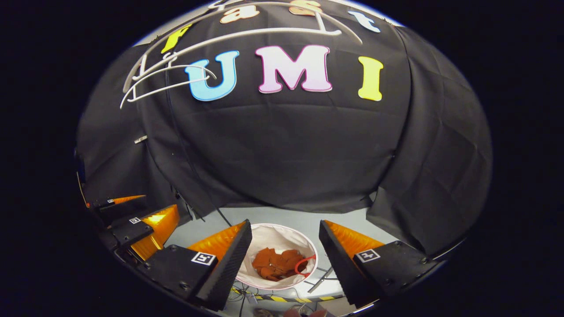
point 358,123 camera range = 70.0 cm.
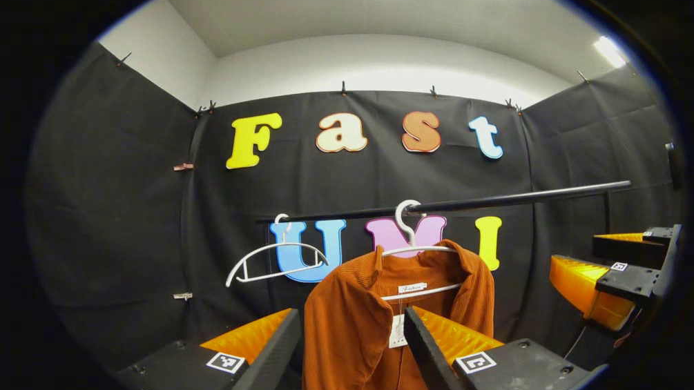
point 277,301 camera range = 85.0 cm.
